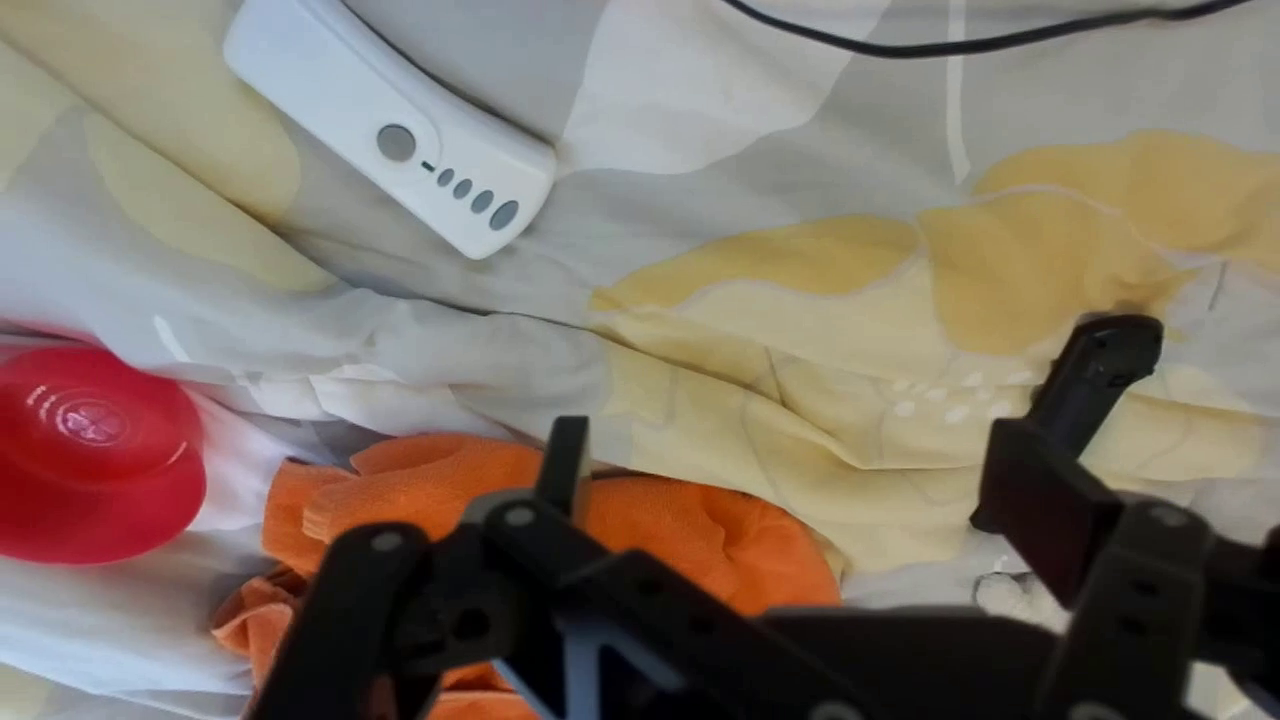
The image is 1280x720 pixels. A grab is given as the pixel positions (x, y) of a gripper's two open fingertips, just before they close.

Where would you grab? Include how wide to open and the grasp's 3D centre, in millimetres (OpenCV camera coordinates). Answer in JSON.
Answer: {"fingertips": [[1036, 399], [1134, 392]], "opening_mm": 67, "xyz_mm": [261, 20, 434]}

